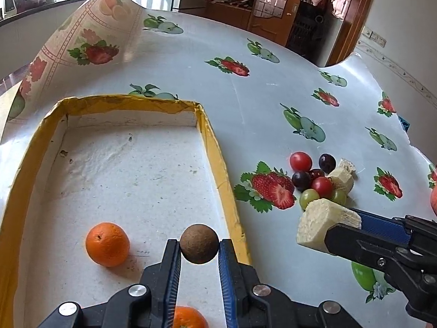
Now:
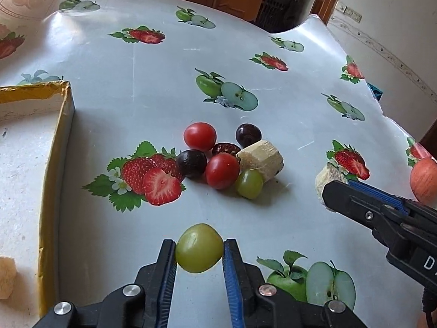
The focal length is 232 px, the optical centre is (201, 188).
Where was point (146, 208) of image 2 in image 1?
[276, 211]
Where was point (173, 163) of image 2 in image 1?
[284, 180]
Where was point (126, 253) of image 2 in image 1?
[271, 241]
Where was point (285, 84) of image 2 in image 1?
[339, 119]
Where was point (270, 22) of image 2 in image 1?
[297, 43]
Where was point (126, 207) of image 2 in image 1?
[263, 209]
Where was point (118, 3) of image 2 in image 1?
[198, 30]
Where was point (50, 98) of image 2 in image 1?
[178, 114]
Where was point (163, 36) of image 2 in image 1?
[248, 69]
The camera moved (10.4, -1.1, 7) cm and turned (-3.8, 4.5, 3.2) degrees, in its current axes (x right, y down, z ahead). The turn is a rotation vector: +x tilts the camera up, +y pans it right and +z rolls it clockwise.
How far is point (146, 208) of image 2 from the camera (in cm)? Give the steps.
Match in image 1: (276, 211)
Lens distortion: small
Corrected for the turn = (276, 211) rotated by (3.8, -4.5, -3.2) degrees = (257, 192)
Disparity in x = 257 − 146 = 111 px
Pixels from centre = 257 − 201 = 56 px
Depth = (focal length × move right − pixels from centre × move ahead) / disparity = (232 × 10.4 − 56 × 7) / 111 = (2412.8 − 392) / 111 = 2020.8 / 111 = 18.2 cm
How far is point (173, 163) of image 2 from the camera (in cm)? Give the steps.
Match in image 1: (284, 180)
Lens distortion: too large to triangulate
Depth by eye ≈ 20.4 cm
